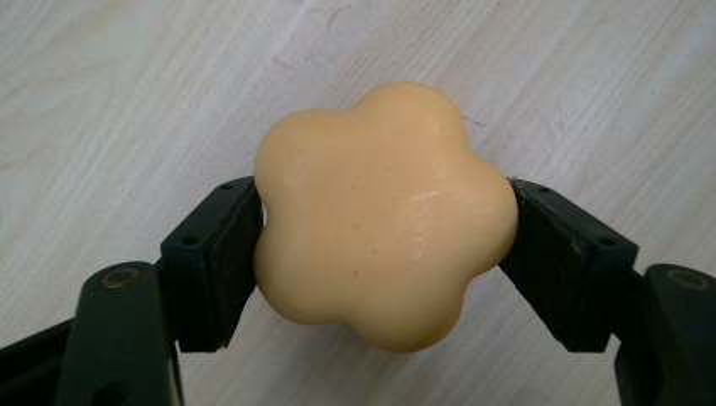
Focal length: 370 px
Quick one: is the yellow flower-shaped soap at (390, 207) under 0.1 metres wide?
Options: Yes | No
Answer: Yes
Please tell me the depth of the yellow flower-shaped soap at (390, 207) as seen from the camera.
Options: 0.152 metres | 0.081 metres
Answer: 0.081 metres
